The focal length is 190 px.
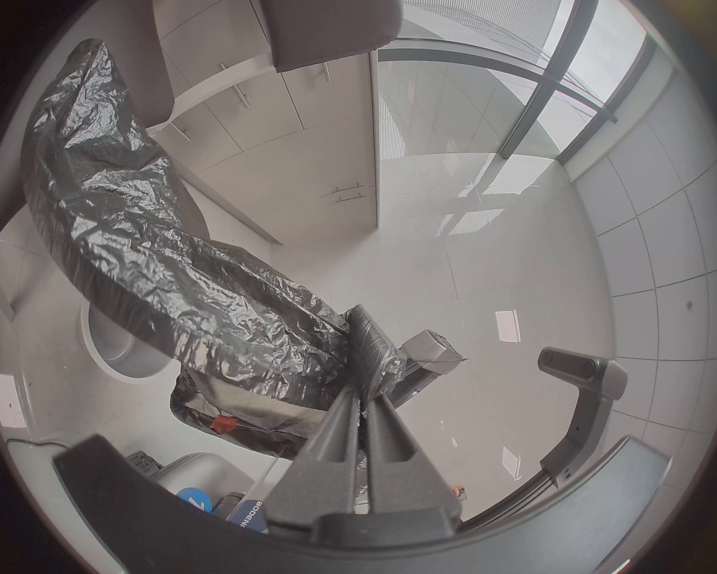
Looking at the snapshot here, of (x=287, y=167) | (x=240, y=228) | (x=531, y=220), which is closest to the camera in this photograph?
(x=287, y=167)

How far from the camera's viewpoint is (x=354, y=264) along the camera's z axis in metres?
1.233

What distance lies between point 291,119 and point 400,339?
3.763ft

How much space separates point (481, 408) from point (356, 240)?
1376mm

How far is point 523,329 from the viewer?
1036mm

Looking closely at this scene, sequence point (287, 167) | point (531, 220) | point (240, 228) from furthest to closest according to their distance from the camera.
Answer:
point (531, 220), point (240, 228), point (287, 167)

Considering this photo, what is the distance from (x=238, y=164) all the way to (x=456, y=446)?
187.5cm

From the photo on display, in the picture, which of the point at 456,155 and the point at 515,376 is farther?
the point at 456,155

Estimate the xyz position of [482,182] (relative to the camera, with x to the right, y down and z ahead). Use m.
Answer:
(0.960, -0.811, 1.230)

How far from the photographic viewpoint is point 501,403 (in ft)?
3.203

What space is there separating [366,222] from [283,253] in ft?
2.003

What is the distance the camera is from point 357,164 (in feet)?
2.276

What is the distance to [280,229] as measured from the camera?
1088mm

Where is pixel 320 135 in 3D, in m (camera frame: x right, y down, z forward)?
(-0.123, -0.496, 0.531)

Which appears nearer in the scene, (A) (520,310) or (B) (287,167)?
(B) (287,167)

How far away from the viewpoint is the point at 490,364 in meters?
1.033

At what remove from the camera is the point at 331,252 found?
1.262 m

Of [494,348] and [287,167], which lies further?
[494,348]

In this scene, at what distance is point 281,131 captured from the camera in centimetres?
48.0

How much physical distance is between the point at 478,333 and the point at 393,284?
2.041 feet

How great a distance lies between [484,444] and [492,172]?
6.706 ft

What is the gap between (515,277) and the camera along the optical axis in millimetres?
1094

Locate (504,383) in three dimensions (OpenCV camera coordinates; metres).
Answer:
(0.954, 0.630, 0.997)
